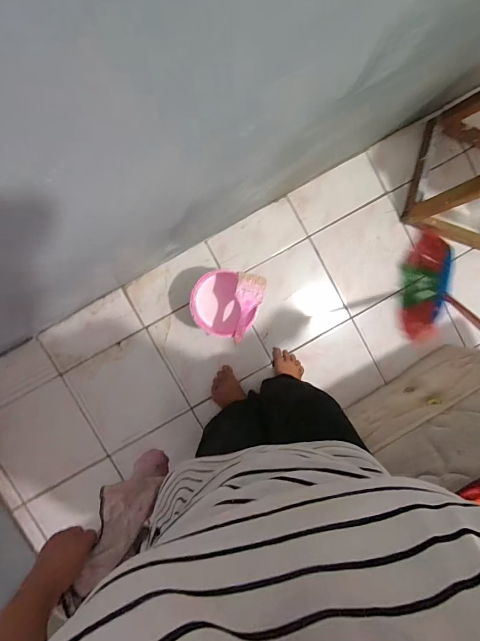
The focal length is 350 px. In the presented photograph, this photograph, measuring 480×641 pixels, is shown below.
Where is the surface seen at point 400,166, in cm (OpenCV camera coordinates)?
(47.8, -45.8, 101.4)

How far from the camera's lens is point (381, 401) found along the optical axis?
1.052 meters

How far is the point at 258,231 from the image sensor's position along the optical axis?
1048mm

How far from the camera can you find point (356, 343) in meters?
1.075

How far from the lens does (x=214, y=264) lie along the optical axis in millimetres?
1051

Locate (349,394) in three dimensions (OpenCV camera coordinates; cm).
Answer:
(34.0, 22.9, 109.3)

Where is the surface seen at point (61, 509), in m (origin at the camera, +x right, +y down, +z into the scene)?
(-0.520, 0.550, 1.057)

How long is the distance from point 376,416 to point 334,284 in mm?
397

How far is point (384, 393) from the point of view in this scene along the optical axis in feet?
3.516

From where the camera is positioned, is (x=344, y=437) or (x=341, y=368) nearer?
(x=344, y=437)

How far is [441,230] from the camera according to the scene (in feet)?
3.257

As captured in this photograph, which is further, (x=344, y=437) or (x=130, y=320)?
(x=130, y=320)

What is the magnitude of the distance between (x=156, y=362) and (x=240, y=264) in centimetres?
38.6

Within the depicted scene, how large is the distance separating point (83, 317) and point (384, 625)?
3.295 ft

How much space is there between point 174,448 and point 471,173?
120.4 centimetres

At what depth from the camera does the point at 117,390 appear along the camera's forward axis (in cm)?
105.8

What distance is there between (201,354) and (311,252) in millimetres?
452

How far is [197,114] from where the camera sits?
2.171 feet

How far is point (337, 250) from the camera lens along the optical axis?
104.5 centimetres

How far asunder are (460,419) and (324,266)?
528 millimetres

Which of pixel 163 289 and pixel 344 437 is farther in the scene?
pixel 163 289
